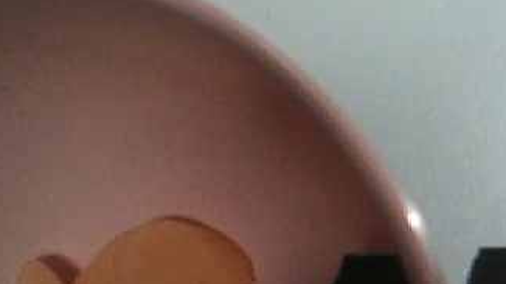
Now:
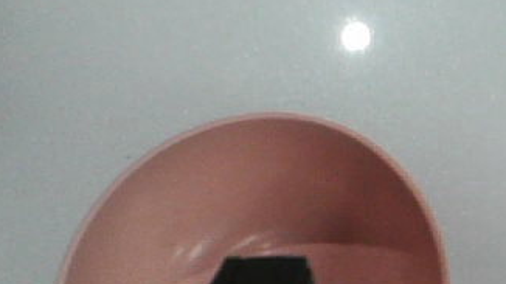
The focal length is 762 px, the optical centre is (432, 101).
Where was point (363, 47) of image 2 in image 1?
out of view
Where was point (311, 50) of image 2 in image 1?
out of view
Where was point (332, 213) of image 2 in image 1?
out of view
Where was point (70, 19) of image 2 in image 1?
out of view
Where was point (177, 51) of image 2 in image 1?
out of view
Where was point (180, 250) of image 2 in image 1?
out of view
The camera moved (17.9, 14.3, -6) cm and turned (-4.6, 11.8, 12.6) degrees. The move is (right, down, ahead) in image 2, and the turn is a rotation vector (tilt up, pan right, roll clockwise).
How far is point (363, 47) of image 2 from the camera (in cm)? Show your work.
Same point in image 1: out of view, so can't triangulate
Depth ≈ 36.6 cm
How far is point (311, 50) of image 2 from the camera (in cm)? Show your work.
Same point in image 1: out of view, so can't triangulate
Depth ≈ 36.6 cm
